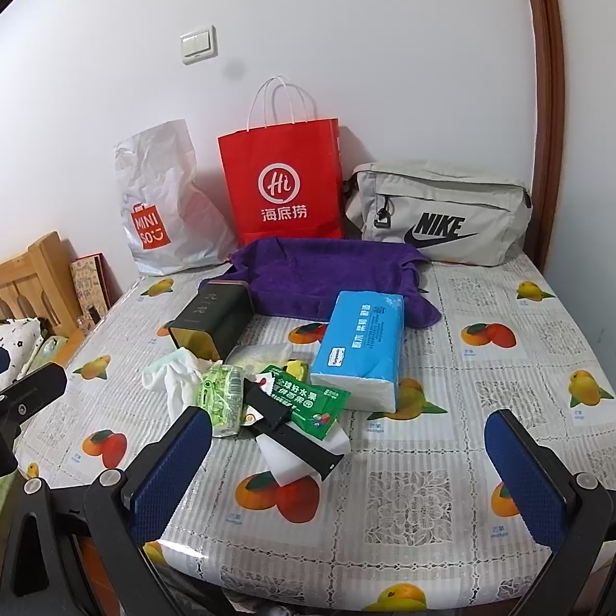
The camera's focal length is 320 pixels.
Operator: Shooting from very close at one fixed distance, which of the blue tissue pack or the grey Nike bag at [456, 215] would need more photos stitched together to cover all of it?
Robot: the grey Nike bag
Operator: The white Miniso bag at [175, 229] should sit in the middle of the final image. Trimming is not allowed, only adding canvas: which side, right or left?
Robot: left
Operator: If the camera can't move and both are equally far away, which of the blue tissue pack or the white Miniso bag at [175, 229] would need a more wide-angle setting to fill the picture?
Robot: the white Miniso bag
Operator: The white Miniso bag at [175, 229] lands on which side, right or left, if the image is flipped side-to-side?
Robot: right
